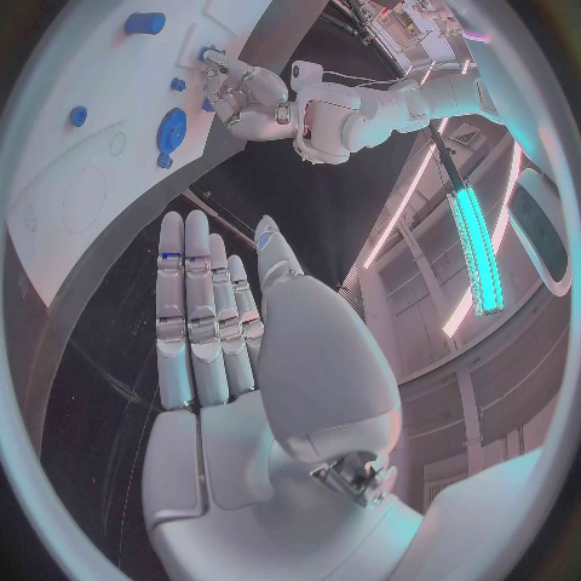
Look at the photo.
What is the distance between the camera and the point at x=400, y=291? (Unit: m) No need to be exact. 2.5 m
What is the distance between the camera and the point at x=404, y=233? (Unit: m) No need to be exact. 2.3 m
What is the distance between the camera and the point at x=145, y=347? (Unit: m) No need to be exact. 0.5 m
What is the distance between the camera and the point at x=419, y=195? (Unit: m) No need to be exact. 2.4 m
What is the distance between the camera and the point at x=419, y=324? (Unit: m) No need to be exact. 2.0 m
